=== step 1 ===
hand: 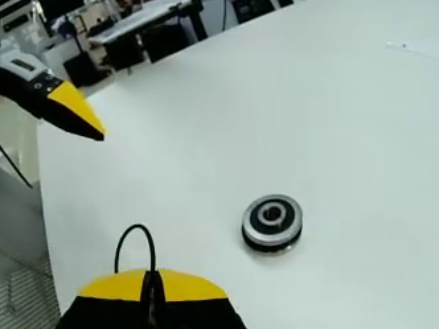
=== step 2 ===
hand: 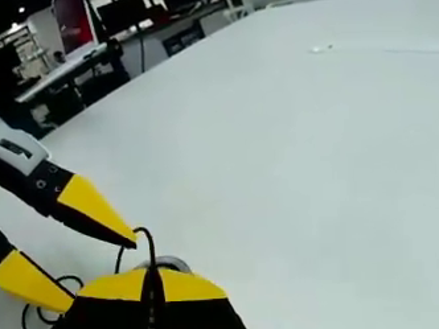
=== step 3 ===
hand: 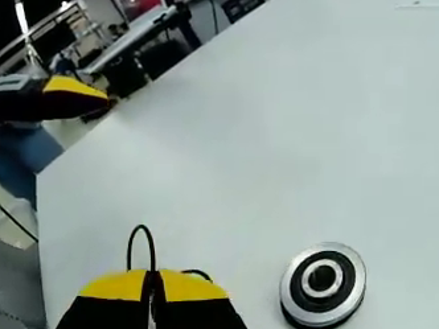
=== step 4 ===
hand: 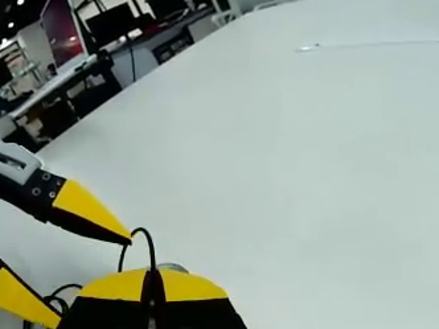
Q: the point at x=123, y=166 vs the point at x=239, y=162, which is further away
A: The point at x=123, y=166.
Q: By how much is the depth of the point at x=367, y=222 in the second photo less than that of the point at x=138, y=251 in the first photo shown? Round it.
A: 0.06 meters.
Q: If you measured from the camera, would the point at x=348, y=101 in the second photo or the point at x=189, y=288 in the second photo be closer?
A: The point at x=189, y=288 in the second photo.
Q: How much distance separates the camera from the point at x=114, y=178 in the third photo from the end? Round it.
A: 0.28 meters.
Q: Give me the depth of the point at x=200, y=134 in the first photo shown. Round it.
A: 0.32 meters.
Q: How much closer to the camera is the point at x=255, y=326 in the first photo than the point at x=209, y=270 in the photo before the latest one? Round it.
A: 0.02 meters.
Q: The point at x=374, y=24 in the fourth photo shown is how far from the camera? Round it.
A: 0.40 meters.
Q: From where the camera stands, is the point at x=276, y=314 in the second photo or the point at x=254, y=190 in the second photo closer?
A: The point at x=276, y=314 in the second photo.
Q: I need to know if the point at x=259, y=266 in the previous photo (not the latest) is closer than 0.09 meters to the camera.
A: Nope.
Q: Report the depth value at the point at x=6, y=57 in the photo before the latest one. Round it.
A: 3.41 meters.
